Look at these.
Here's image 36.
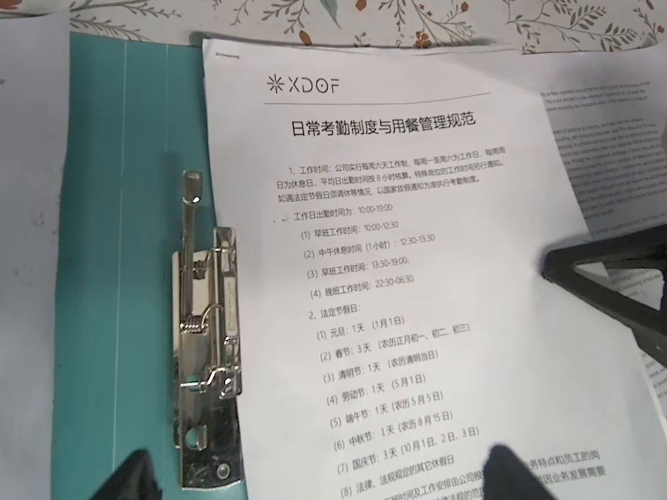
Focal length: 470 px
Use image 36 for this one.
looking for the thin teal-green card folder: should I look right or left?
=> left
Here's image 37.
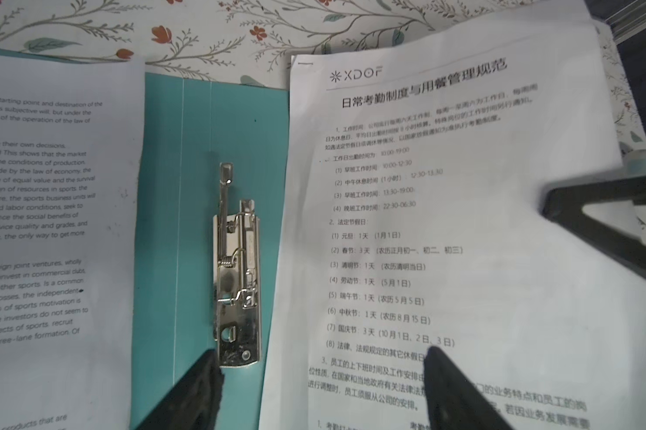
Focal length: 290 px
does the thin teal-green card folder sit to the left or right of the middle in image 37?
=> left
